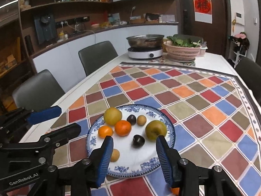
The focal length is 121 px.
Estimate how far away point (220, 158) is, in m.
0.200
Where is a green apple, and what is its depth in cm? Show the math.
Pixel: (155, 130)
Edges: (145, 134), (165, 125)
Size in the image = sqrt((165 - 145)**2 + (134 - 125)**2) = 22 px
Real size ~ 4.7 cm
Distance = focal length * real size / size in the image = 121 * 4.7 / 22 = 25.9 cm
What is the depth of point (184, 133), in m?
0.275
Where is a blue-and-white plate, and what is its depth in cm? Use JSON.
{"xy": [132, 174], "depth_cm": 20.1}
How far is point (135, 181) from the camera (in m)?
0.199
